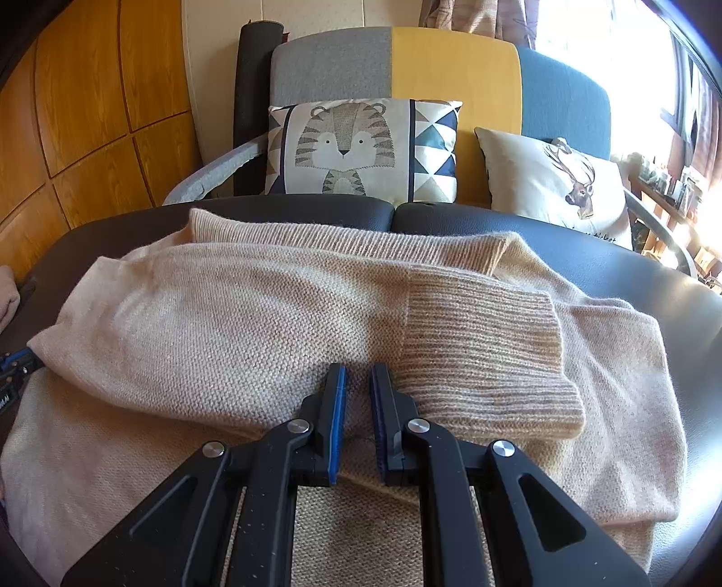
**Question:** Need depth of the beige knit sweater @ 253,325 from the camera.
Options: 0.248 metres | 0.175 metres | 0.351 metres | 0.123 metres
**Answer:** 0.123 metres

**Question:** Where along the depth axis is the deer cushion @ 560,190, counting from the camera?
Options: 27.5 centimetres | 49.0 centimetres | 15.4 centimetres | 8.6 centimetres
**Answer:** 49.0 centimetres

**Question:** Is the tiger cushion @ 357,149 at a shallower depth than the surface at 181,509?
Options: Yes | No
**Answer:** No

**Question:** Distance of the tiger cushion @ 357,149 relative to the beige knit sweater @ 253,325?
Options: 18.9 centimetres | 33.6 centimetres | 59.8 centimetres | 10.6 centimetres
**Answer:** 59.8 centimetres

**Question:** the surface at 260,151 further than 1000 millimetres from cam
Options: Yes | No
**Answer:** No

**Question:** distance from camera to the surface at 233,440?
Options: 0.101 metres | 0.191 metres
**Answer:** 0.101 metres

